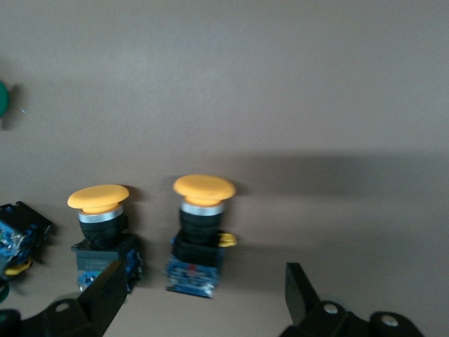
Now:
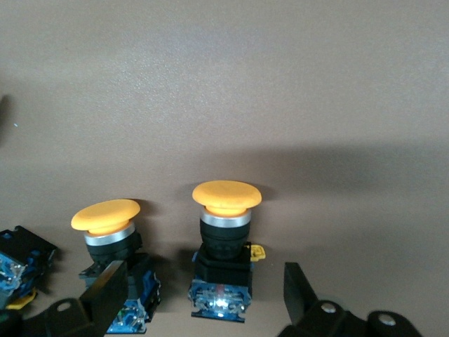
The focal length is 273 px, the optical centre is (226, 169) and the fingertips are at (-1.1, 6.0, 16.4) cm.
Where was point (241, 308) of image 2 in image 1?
[209, 286]
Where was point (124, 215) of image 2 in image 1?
[114, 199]
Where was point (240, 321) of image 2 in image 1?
[208, 297]
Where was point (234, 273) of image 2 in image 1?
[205, 255]
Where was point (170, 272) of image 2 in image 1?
[151, 252]
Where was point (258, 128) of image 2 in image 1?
[240, 131]
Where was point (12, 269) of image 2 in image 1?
[12, 239]
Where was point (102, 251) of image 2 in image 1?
[93, 228]
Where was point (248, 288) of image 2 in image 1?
[217, 269]
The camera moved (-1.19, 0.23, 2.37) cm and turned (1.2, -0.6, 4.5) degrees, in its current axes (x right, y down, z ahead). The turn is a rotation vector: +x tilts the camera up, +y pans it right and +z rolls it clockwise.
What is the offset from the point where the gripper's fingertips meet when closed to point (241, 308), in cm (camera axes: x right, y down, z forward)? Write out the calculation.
Match in image 1: (209, 286)
Lens distortion: small
With the camera's turn undone = (209, 286) rotated by (-1.2, 0.6, -4.5) degrees = (221, 294)
Disparity in x = 221 - 241 = -20 px
Pixels from centre = 221 - 226 = -5 px
Depth = (focal length * move right - pixels from centre * move ahead) / disparity = (273 * (-1.19) - (-5) * 2.37) / (-20) = (-324.87 - (-11.85)) / (-20) = -313.02 / (-20) = 15.7 cm
Right of the camera = (x - centre x) * depth / focal length = (241 - 226) * 15.7 / 273 = 0.9 cm
Down from the camera = (y - centre y) * depth / focal length = (308 - 169) * 15.7 / 273 = 8.0 cm
Offset = (right, down, depth) - fingertips = (0.9, 8.0, 15.7) - (-1.1, 6.0, 16.4) = (2.0, 2.0, -0.7) cm
If I closed now, would that point be between the fingertips? no
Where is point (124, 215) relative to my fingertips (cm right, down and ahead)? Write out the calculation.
Match in image 1: (114, 199)
Lens distortion: small
With the camera's turn undone = (114, 199) rotated by (-1.2, 0.6, -4.5) degrees = (120, 213)
Disparity in x = 120 - 124 = -4 px, too small to triangulate
Estimated depth ~ 15.9 cm
Right of the camera = (x - centre x) * depth / focal length = (124 - 226) * 15.9 / 273 = -5.9 cm
Down from the camera = (y - centre y) * depth / focal length = (215 - 169) * 15.9 / 273 = 2.7 cm
Offset = (right, down, depth) - fingertips = (-5.9, 2.7, 15.9) - (-1.1, 6.0, 16.4) = (-4.8, -3.3, -0.5) cm
If I closed now, would that point be between the fingertips? no
